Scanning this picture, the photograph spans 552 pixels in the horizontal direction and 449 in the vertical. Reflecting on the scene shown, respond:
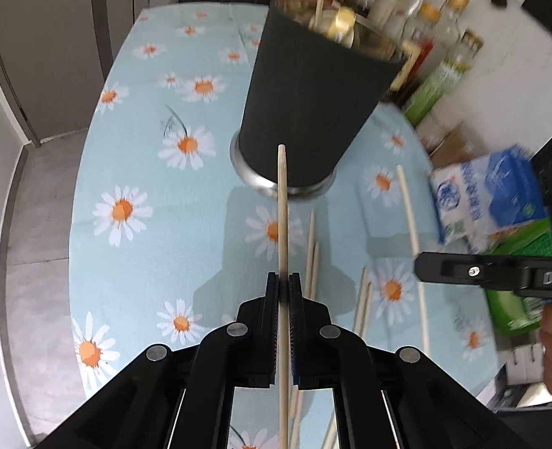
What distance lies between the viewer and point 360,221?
0.263 metres

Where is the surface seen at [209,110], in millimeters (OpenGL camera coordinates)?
(-81, 137, -282)

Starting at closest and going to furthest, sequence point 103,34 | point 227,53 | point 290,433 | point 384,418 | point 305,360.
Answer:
point 384,418, point 305,360, point 290,433, point 227,53, point 103,34

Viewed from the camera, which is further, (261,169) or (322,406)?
(261,169)

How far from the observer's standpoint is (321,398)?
0.591 feet

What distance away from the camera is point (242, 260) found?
218 millimetres

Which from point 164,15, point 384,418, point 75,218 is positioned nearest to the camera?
point 384,418

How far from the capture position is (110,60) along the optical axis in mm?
854

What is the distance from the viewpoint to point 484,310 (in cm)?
25.4

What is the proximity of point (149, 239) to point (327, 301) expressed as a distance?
0.166m

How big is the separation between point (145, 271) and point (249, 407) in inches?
5.48

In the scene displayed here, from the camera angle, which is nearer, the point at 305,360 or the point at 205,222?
the point at 305,360

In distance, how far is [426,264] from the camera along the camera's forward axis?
0.139 metres

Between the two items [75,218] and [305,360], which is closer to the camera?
[305,360]

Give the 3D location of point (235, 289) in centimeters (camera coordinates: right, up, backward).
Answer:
(-3.3, -5.4, -20.6)

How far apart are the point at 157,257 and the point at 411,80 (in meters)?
0.452

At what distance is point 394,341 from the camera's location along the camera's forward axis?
214mm

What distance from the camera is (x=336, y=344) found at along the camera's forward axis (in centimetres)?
7.3

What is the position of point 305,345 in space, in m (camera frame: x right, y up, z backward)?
(0.009, -0.039, -0.076)

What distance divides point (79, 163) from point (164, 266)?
140.9 cm

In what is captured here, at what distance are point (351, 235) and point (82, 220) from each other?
268 millimetres

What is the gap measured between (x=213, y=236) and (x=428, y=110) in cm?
37.3

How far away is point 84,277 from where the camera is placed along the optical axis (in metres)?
0.175
